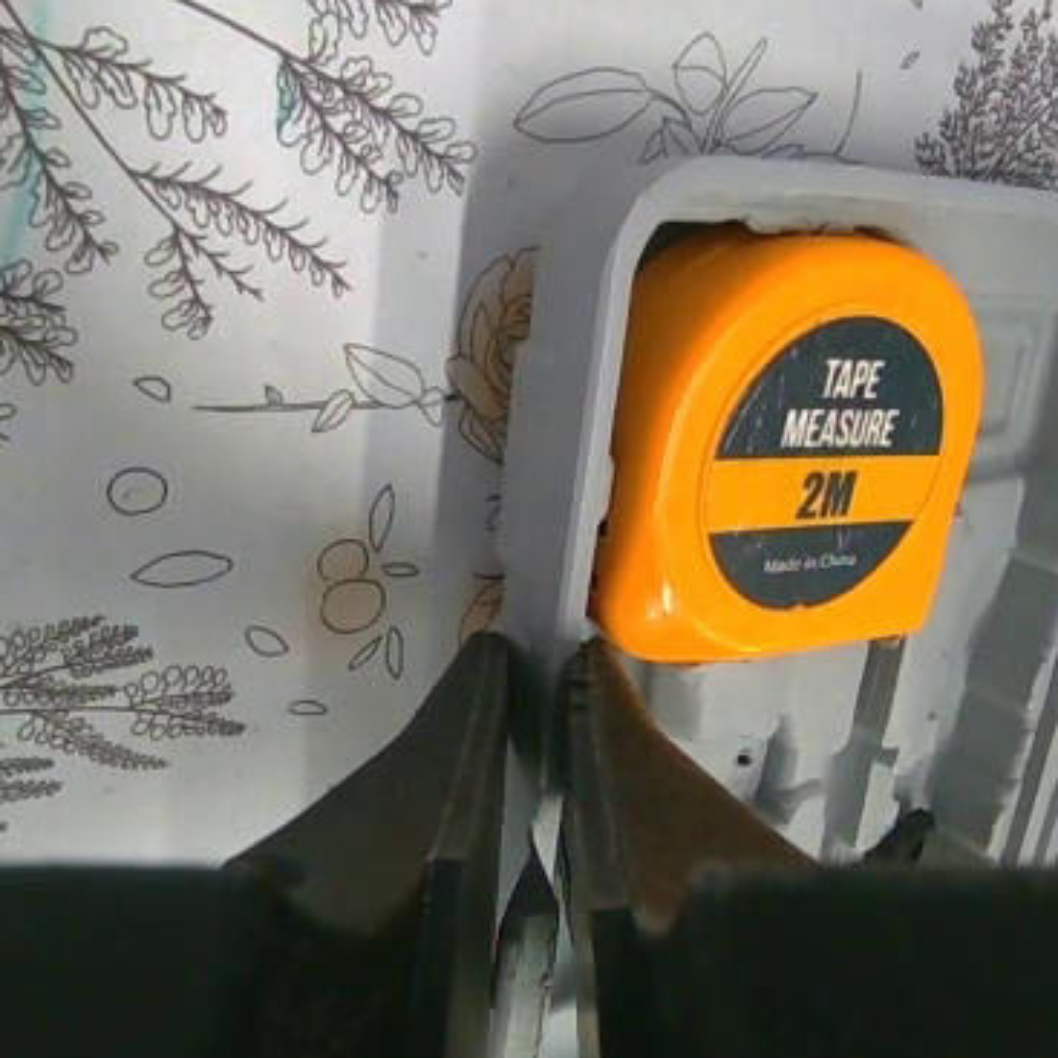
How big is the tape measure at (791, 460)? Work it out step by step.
Physical size ≈ 5.2 cm
Edge pixels: (766, 651), (821, 237)
Size in the image = √((821 − 766)² + (651 − 237)²) = 418 px
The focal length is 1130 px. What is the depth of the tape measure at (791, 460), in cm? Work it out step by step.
Depth = focal length × physical size ÷ size in the image = 1130 × 5.2 ÷ 418 = 14.1 cm
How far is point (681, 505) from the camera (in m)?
0.13
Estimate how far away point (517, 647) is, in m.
0.14
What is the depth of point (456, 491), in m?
0.15
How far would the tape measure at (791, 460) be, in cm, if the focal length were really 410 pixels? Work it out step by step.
Depth = focal length × physical size ÷ size in the image = 410 × 5.2 ÷ 418 = 5.1 cm
